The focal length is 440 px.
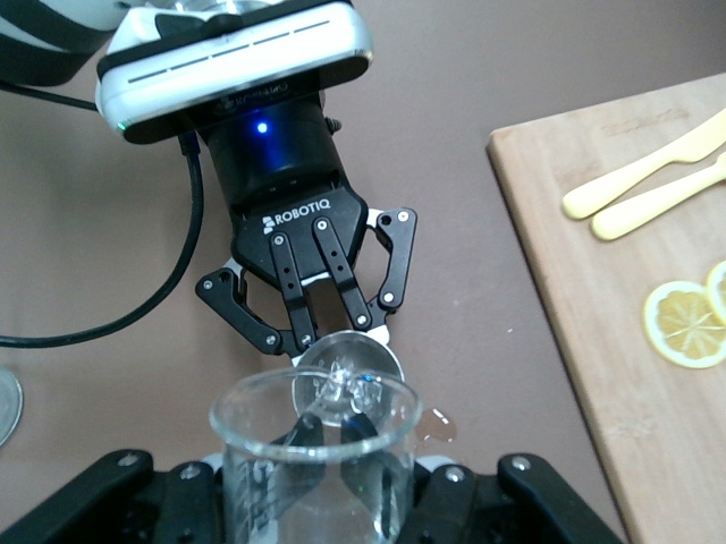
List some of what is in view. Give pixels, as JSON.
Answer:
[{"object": "small clear glass beaker", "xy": [319, 455]}]

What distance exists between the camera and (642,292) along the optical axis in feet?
1.00

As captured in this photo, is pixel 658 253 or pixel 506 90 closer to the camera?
pixel 658 253

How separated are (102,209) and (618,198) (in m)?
0.43

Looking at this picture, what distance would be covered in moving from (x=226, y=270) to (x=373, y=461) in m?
0.15

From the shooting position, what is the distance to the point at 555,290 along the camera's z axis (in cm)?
31.3

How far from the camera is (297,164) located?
0.20 m

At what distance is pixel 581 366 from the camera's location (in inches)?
11.67

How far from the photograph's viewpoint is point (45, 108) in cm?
42.5

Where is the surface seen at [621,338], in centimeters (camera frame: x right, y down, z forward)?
(17.5, 4.4, 29.9)

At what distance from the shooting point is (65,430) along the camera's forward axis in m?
0.33

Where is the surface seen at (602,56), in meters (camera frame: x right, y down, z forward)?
(0.210, -0.194, 0.386)

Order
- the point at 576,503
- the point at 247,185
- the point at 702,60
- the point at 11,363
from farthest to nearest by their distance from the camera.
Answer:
the point at 702,60, the point at 11,363, the point at 247,185, the point at 576,503

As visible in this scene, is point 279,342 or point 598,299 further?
point 598,299

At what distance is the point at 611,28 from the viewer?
39.4cm

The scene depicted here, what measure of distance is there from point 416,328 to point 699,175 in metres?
0.23

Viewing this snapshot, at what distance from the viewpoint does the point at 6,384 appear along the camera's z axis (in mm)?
333

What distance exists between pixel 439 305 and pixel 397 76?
216 millimetres
